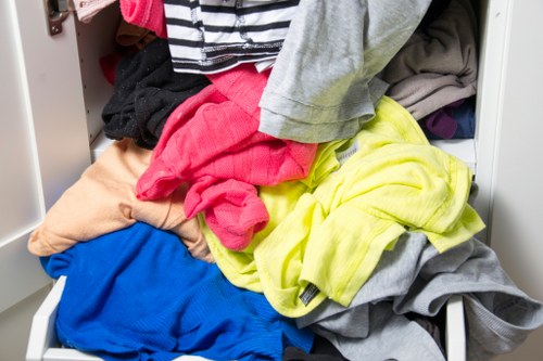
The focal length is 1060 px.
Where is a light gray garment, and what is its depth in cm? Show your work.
Pixel: (387, 338)
Edges: (311, 329), (437, 344)
Size in the image = sqrt((437 - 311)^2 + (344 - 329)^2) = 127 px
Actual size: about 14.0 cm
Depth = focal length * actual size / size in the image = 1060 * 14.0 / 127 = 116.9 cm
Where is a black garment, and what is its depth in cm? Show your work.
Pixel: (147, 94)
Edges: (116, 139), (171, 56)
Size in the image = sqrt((171 - 116)^2 + (139 - 56)^2) = 100 px
Actual size: about 12.1 cm
Depth = focal length * actual size / size in the image = 1060 * 12.1 / 100 = 128.3 cm
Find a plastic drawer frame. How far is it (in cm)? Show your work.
Pixel: (52, 351)
Edges: (29, 335), (463, 329)
Size in the image = sqrt((463 - 29)^2 + (335 - 329)^2) = 434 px
Actual size: about 48.3 cm
Depth = focal length * actual size / size in the image = 1060 * 48.3 / 434 = 118.0 cm
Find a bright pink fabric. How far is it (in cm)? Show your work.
Pixel: (223, 155)
Edges: (221, 240), (238, 66)
Size in the image = sqrt((238 - 221)^2 + (240 - 66)^2) = 175 px
Actual size: about 20.0 cm
Depth = focal length * actual size / size in the image = 1060 * 20.0 / 175 = 121.1 cm
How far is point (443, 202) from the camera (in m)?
1.150
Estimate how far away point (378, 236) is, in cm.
113.2
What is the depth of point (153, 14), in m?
1.229
